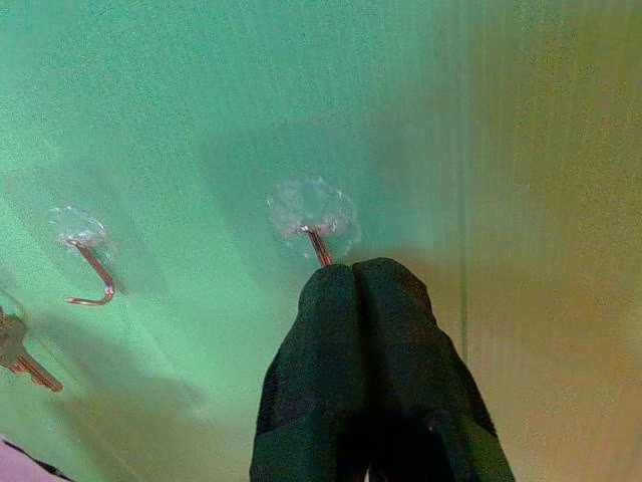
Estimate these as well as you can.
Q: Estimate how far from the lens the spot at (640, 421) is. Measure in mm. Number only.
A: 121
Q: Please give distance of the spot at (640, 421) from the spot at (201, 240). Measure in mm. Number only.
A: 143
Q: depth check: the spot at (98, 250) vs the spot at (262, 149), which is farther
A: spot at (98, 250)
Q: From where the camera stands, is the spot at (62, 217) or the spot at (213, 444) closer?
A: spot at (62, 217)
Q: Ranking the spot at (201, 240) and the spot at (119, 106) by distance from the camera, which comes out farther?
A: spot at (201, 240)
